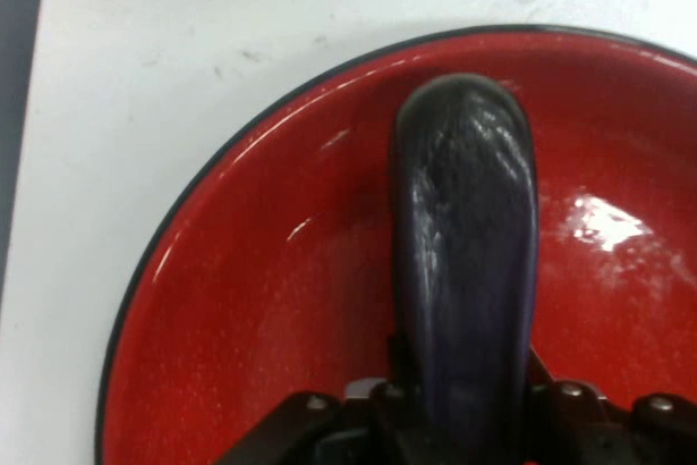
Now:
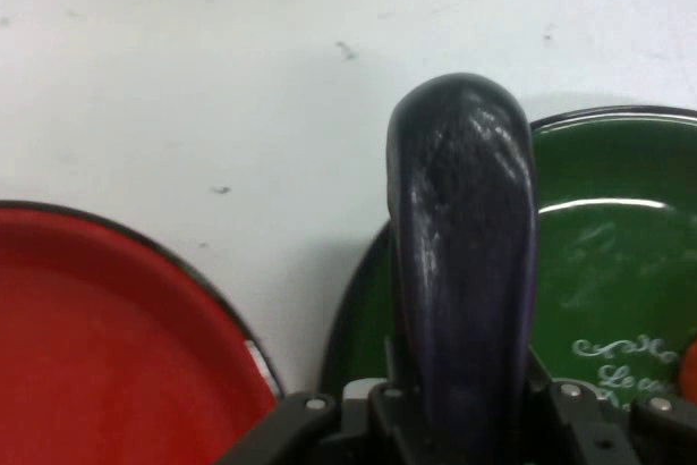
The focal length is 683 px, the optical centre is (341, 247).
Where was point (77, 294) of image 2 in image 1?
[564, 146]
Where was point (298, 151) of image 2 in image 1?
out of view
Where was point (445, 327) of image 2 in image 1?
moved
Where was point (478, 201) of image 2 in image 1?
moved
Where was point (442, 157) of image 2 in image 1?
moved
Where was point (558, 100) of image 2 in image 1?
out of view
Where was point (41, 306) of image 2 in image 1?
hidden
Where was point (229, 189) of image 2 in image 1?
out of view
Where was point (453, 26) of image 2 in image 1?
out of view
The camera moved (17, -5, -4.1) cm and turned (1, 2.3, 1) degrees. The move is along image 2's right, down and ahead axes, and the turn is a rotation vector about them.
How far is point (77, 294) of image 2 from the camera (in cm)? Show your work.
Match in image 1: (564, 146)
Lens distortion: small
With the camera's turn undone = (564, 146) rotated by (-1, -2.3, -1) degrees = (532, 156)
Parallax in x = 532 − 77 = 455 px
Pixels from centre = 532 − 341 = 191 px
Depth = (focal length × move right − pixels from centre × move ahead) / parallax = (683 × 17 − 191 × (-4.1)) / 455 = (11611 − (-783.1)) / 455 = 12394.1 / 455 = 27.2 cm
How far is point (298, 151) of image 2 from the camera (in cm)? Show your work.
Match in image 1: out of view, so can't triangulate
Depth by eye ≈ 29.0 cm
